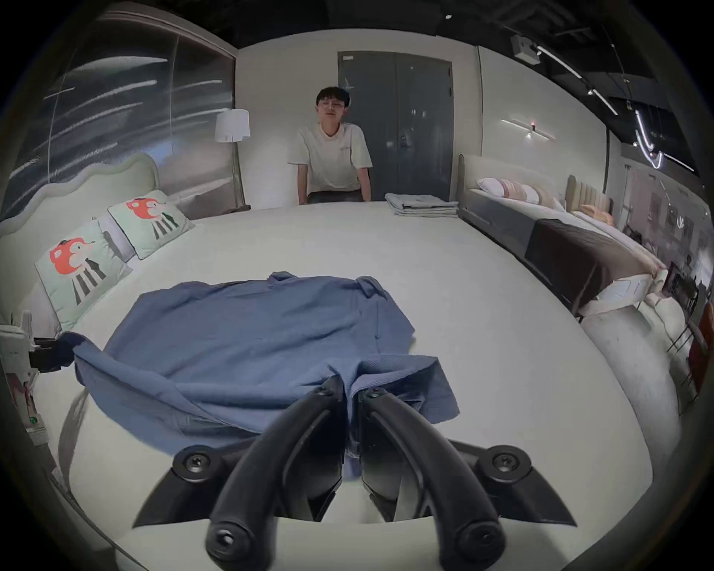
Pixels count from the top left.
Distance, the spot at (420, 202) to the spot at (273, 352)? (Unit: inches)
33.0 inches

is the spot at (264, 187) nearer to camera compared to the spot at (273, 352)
No

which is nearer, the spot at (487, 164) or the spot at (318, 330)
The spot at (318, 330)

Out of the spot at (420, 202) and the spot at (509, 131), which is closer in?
The spot at (420, 202)

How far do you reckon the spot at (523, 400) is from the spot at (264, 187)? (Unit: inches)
114.3 inches

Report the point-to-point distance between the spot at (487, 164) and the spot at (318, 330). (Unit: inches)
116.4 inches

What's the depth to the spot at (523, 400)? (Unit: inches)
7.2 inches

